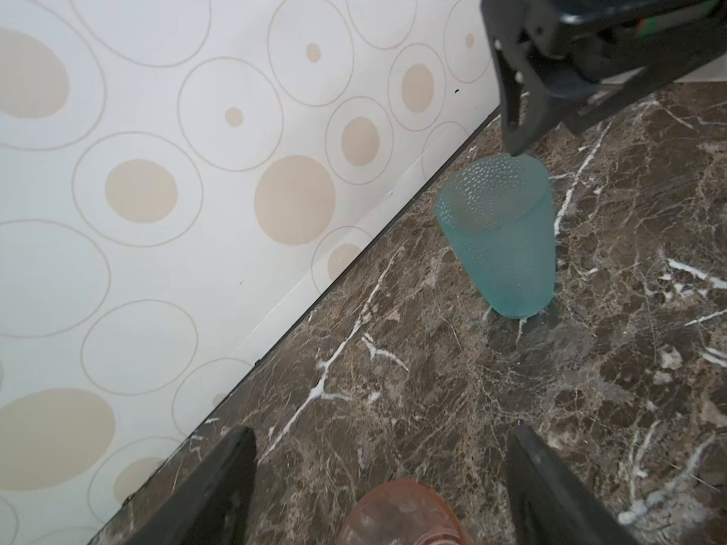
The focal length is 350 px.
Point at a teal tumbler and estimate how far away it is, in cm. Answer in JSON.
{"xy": [493, 210], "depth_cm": 23.9}
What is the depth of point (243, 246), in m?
0.408
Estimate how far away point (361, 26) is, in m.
0.411
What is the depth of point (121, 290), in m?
0.349
